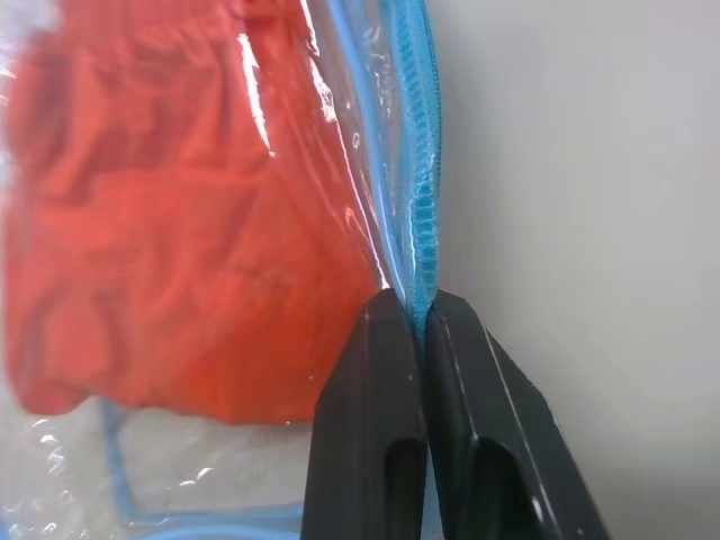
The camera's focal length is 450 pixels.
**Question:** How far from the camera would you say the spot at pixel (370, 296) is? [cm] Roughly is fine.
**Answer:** 10 centimeters

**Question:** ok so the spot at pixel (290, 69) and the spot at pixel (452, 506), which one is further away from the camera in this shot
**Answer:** The spot at pixel (290, 69)

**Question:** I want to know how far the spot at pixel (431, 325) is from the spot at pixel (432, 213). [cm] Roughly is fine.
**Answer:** 2 centimeters

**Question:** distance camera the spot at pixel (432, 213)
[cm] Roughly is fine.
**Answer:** 8 centimeters

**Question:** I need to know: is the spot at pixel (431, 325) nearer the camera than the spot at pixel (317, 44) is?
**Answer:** Yes

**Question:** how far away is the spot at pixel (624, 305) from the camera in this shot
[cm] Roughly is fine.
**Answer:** 10 centimeters

